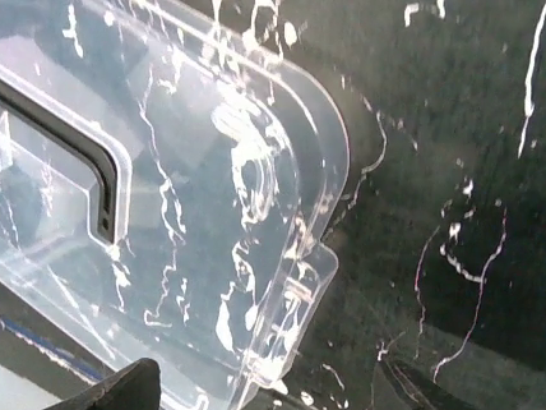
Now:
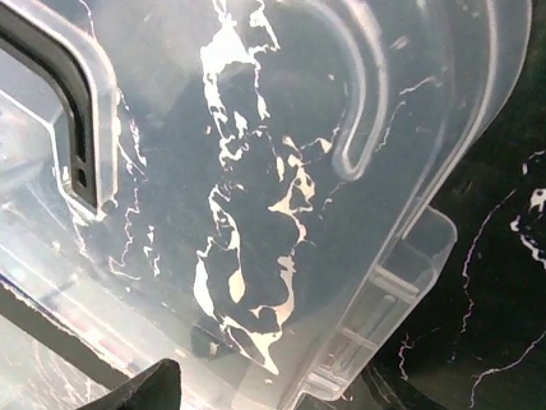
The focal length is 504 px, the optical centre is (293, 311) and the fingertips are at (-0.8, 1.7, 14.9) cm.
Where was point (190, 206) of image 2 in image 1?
[216, 260]
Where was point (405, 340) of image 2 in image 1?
[380, 345]
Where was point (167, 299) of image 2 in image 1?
[193, 340]
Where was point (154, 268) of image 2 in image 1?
[185, 315]
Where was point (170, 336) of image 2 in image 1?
[192, 376]
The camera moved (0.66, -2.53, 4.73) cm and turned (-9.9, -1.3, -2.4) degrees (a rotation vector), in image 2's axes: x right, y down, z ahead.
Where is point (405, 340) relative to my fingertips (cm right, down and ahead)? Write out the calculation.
Same point in image 1: (380, 345)
Lens distortion: small
With the camera's turn undone = (380, 345) rotated by (9.9, 1.3, 2.4) degrees = (392, 262)
Parallax in y = 262 - 340 = -78 px
Pixels from centre = 262 - 311 = -49 px
Depth = (focal length * move down - pixels from centre * move ahead) / parallax = (504 * (-2.53) - (-49) * 4.73) / (-78) = (-1275.12 - (-231.77)) / (-78) = -1043.35 / (-78) = 13.4 cm
Right of the camera = (x - centre x) * depth / focal length = (405 - 293) * 13.4 / 504 = 3.0 cm
Down from the camera = (y - centre y) * depth / focal length = (340 - 311) * 13.4 / 504 = 0.8 cm
From the fingertips = (right, down, depth) - fingertips = (3.0, 0.8, 13.4) - (-0.8, 1.7, 14.9) = (3.8, -0.9, -1.5) cm
Between the fingers? maybe
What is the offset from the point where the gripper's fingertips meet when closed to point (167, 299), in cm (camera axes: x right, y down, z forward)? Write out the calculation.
Same point in image 1: (193, 340)
Lens distortion: small
With the camera's turn undone = (193, 340) rotated by (9.9, 1.3, 2.4) degrees = (205, 249)
Parallax in y = 249 - 299 = -50 px
Pixels from centre = 249 - 311 = -62 px
Depth = (focal length * move down - pixels from centre * move ahead) / parallax = (504 * (-2.53) - (-62) * 4.73) / (-50) = (-1275.12 - (-293.26)) / (-50) = -981.86 / (-50) = 19.6 cm
Right of the camera = (x - centre x) * depth / focal length = (167 - 293) * 19.6 / 504 = -4.9 cm
Down from the camera = (y - centre y) * depth / focal length = (299 - 311) * 19.6 / 504 = -0.5 cm
From the fingertips = (right, down, depth) - fingertips = (-4.9, -0.5, 19.6) - (-0.8, 1.7, 14.9) = (-4.1, -2.2, 4.7) cm
Between the fingers? no
